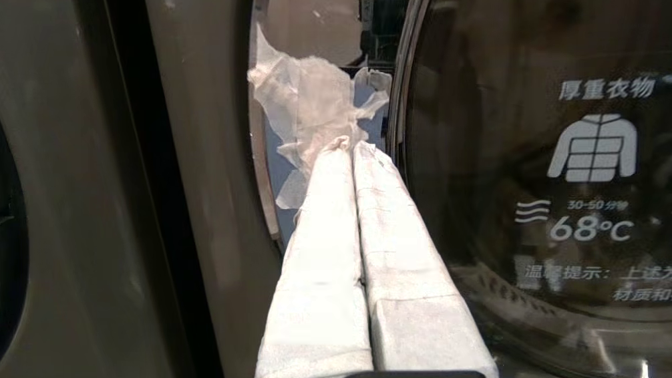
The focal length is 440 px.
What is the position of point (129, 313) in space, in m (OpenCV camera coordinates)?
(-0.159, 0.096, 0.330)

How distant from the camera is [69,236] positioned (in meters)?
0.287

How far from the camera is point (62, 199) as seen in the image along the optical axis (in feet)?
0.909

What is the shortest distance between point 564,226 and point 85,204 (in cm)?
28.5

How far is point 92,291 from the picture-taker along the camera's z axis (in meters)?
0.309

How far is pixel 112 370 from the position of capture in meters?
0.345

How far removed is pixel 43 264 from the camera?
289 mm

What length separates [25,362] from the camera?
1.038 feet

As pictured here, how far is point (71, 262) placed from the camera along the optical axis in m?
0.295

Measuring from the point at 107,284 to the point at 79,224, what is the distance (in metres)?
0.053

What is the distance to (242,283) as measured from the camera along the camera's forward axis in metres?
0.299

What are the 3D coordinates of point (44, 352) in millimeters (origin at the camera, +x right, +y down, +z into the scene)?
(-220, 124, 317)

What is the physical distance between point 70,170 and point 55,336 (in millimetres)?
134

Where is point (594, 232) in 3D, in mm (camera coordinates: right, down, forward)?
(125, 21, 221)

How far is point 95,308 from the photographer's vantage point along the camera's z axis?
31.6 cm
